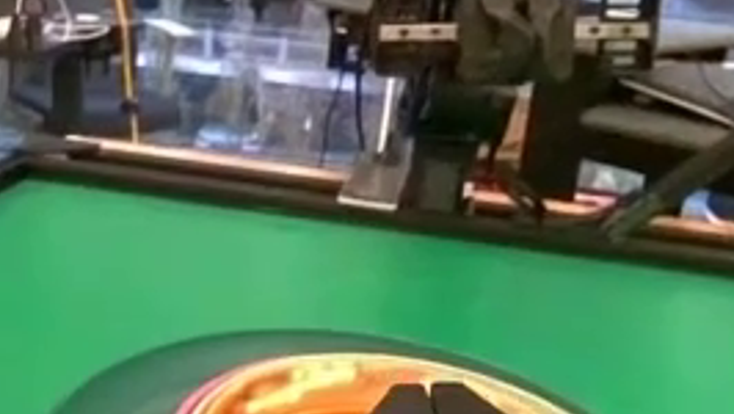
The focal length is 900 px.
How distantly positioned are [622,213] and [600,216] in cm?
1.8

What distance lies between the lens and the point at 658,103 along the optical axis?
1103 mm

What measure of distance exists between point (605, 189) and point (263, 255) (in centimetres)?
56.3

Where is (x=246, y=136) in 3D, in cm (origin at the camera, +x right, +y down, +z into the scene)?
(-46.1, -26.4, 342.5)

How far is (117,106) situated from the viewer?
2519 mm

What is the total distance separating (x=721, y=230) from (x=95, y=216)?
0.557 metres

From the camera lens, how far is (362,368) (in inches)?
16.07

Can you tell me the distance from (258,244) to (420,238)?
0.141 m

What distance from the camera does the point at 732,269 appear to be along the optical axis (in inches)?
29.47

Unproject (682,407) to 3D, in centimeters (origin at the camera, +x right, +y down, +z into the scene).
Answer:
(18.3, 11.6, 51.6)

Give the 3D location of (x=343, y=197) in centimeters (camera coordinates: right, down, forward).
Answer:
(-2.1, -0.7, 77.4)

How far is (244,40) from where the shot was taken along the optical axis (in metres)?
3.357

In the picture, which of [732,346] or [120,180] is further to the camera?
[120,180]

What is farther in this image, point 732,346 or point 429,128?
point 429,128

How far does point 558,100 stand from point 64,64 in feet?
5.315

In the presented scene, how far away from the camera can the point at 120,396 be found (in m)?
0.365

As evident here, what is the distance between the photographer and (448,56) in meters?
0.581

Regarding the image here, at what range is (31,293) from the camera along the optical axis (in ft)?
1.825

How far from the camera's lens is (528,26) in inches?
21.23

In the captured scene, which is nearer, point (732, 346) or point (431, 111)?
point (732, 346)

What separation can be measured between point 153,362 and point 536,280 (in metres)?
0.376
